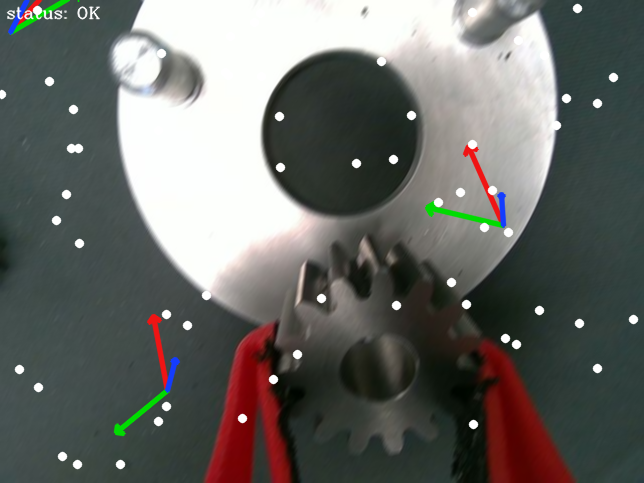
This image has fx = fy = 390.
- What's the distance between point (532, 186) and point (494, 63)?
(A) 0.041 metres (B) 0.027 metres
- (A)
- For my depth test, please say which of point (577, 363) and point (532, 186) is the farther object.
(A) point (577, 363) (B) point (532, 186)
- (A)
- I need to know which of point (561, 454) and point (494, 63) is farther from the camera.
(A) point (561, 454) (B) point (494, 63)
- (A)
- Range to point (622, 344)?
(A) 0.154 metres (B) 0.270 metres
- (A)
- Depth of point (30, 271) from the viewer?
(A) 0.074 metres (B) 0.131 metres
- (B)
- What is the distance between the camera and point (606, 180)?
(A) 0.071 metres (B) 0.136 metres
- (B)
